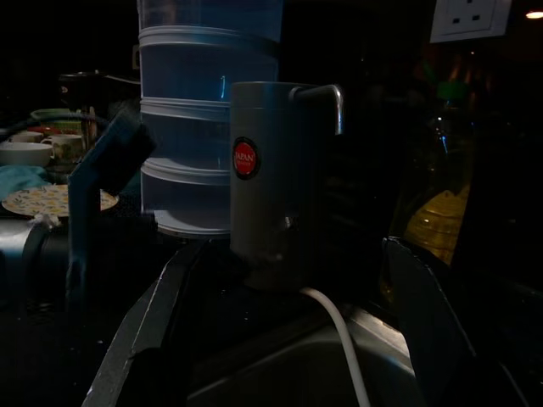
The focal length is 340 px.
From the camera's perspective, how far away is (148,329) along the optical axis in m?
0.069

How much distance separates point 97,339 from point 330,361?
0.786 ft

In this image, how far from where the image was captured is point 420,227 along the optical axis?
0.405 m

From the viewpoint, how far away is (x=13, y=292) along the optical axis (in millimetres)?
215

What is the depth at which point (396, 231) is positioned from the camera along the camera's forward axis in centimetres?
43.0

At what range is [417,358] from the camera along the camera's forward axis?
3.36 inches

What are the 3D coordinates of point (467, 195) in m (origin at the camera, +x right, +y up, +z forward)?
(0.204, 0.001, 0.357)

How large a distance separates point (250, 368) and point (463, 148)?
31.5cm

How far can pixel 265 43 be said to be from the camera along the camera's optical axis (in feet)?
1.654

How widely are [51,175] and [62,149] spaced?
125 millimetres

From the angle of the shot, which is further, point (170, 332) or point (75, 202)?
point (75, 202)

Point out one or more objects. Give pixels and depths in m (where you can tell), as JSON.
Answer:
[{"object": "wall socket", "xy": [461, 19], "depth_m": 0.384}, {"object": "big clear water jug", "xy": [209, 109]}, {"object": "grey pump thermos", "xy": [271, 199], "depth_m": 0.380}]

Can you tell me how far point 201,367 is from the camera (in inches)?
12.29

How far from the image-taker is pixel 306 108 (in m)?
0.353

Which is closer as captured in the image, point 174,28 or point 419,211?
point 419,211

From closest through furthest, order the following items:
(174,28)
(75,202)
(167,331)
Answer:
(167,331), (75,202), (174,28)

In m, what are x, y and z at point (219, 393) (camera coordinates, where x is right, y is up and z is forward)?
(-0.050, -0.184, 0.316)
